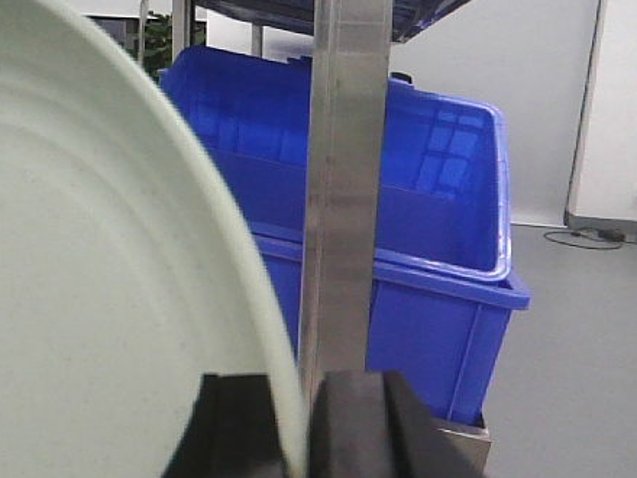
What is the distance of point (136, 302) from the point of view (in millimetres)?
148

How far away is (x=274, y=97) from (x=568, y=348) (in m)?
2.09

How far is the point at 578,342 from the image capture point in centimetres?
273.2

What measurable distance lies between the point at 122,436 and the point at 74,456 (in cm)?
1.4

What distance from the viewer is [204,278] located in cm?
13.2

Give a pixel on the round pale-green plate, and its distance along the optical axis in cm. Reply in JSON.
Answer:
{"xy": [15, 312], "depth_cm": 16.3}

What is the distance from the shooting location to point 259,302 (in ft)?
0.37

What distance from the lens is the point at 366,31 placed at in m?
0.57

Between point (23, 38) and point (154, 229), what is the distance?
47mm

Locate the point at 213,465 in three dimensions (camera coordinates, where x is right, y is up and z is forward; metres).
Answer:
(-0.013, -0.028, 0.087)

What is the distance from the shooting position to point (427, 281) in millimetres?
684

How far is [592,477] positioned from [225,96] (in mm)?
1501

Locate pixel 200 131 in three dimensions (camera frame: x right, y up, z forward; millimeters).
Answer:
(-160, 146, 964)

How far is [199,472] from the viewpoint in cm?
8.6

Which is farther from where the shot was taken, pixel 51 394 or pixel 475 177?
pixel 475 177

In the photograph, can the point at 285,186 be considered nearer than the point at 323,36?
No

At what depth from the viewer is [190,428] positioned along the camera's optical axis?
0.10m

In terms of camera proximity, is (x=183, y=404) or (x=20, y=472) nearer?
(x=183, y=404)
